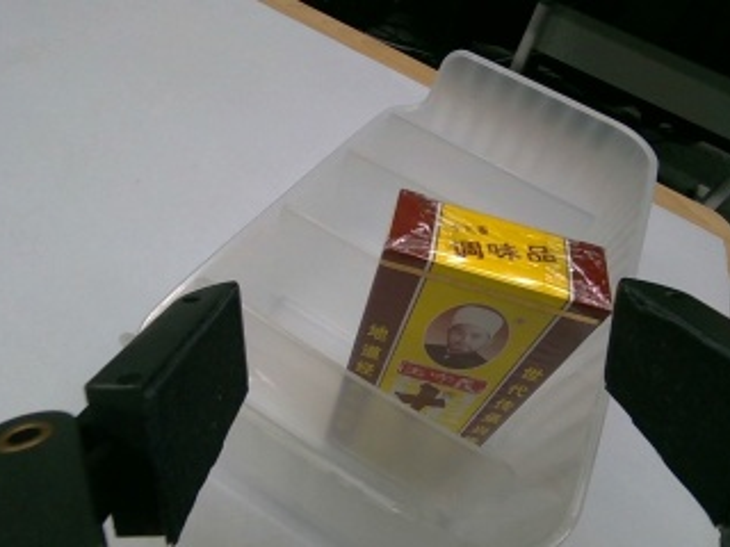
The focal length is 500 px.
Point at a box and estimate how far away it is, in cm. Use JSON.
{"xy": [487, 304], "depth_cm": 13.0}
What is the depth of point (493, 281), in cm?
12.3
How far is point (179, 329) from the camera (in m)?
0.08
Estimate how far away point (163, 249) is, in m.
0.26
